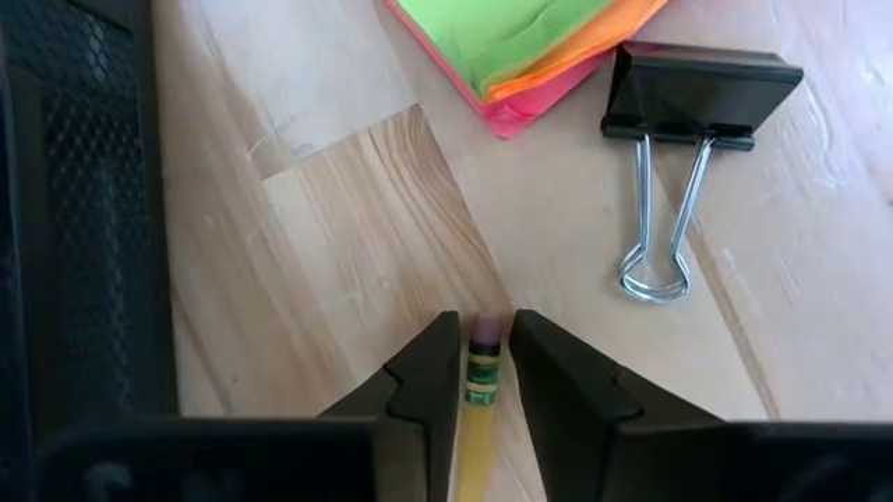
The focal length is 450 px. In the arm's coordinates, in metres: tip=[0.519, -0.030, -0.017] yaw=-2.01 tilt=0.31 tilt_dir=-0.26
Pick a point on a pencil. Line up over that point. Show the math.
Pencil: pixel (479, 405)
Spot straight below the gripper: (491, 334)
Gap right in the picture ≈ -0.003 m
Gap up in the picture ≈ -0.011 m
Picture right, in the arm's axes = (cos(yaw), sin(yaw)) = (cos(-2.01), sin(-2.01)) = (-0.425, -0.905)
Picture up, in the arm's axes = (-sin(yaw), cos(yaw)) = (0.905, -0.425)
Move = gap right × picture right + gap up × picture up = -0.003 × (-0.425, -0.905) + (-0.011) × (0.905, -0.425) = (-0.009, 0.007) m
Target = tip + move = (0.519, -0.030) + (-0.009, 0.007) = (0.510, -0.023) m
Distance to move = √((-0.009)² + 0.007²) = 0.011 m
Lined up before moving (within 0.02 m)? 0.011 < 0.02, so yes
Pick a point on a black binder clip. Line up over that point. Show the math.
Black binder clip: pixel (687, 124)
Spot straight below the gripper: (491, 334)
Gap right in the picture ≈ 0.036 m
Gap up in the picture ≈ 0.045 m
Picture right, in the arm's axes = (cos(yaw), sin(yaw)) = (cos(-2.01), sin(-2.01)) = (-0.425, -0.905)
Picture up, in the arm's axes = (-sin(yaw), cos(yaw)) = (0.905, -0.425)
Move = gap right × picture right + gap up × picture up = 0.036 × (-0.425, -0.905) + 0.045 × (0.905, -0.425) = (0.025, -0.052) m
Target = tip + move = (0.519, -0.030) + (0.025, -0.052) = (0.544, -0.082) m
Distance to move = √(0.025² + (-0.052)²) = 0.058 m
Lined up before moving (within 0.02 m)? 0.058 ≥ 0.02, so no
